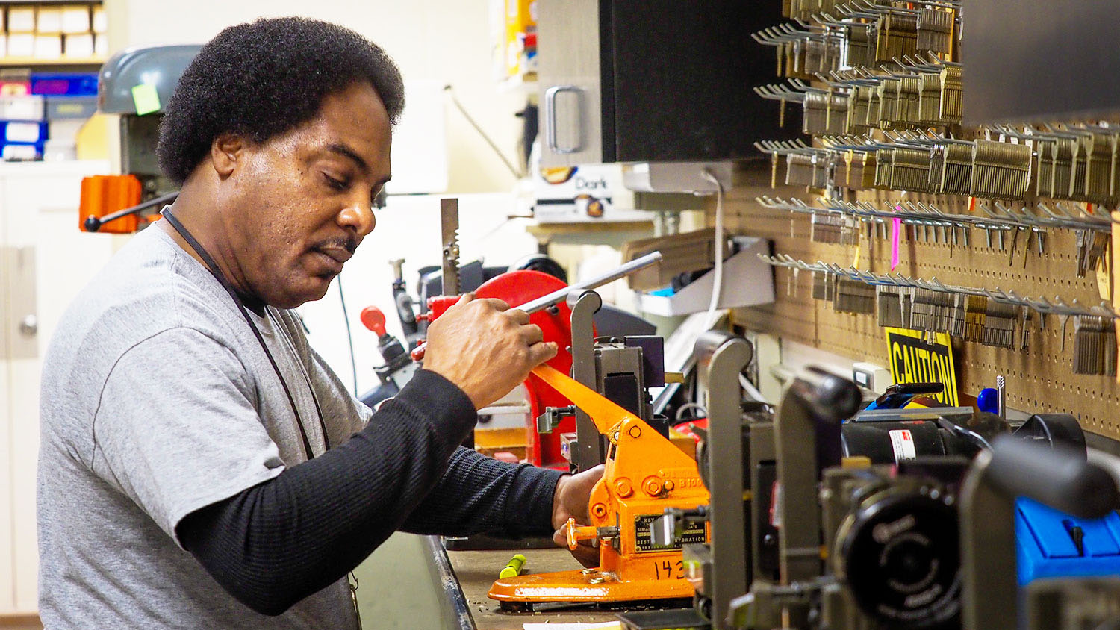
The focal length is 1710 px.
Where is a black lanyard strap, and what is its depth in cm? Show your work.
Position in the image: (251, 325)
Edges: (168, 206), (327, 448)
Size in the image = √((327 − 168)² + (448 − 206)²) = 290 px
Actual size ≈ 26.1 cm
Distance = focal length × actual size / size in the image = 1710 × 26.1 / 290 = 153.9 cm
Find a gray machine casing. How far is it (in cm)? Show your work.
Position in the image: (125, 105)
Edges: (143, 197), (145, 47)
Size in the image = √((145 − 143)² + (197 − 47)²) = 150 px
Actual size ≈ 26.3 cm
Distance = focal length × actual size / size in the image = 1710 × 26.3 / 150 = 299.8 cm
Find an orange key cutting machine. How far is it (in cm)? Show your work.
Position in the image: (620, 515)
Edges: (599, 602), (642, 421)
Size in the image = √((642 − 599)² + (602 − 421)²) = 186 px
Actual size ≈ 17.8 cm
Distance = focal length × actual size / size in the image = 1710 × 17.8 / 186 = 163.6 cm
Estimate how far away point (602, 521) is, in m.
1.633
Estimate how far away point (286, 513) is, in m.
1.366
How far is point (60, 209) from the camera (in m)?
3.843
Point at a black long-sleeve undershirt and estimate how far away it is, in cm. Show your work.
Position in the image: (364, 501)
Edges: (199, 558), (555, 471)
Size in the image = √((555 − 199)² + (558 − 471)²) = 366 px
Actual size ≈ 30.1 cm
Distance = focal length × actual size / size in the image = 1710 × 30.1 / 366 = 140.6 cm
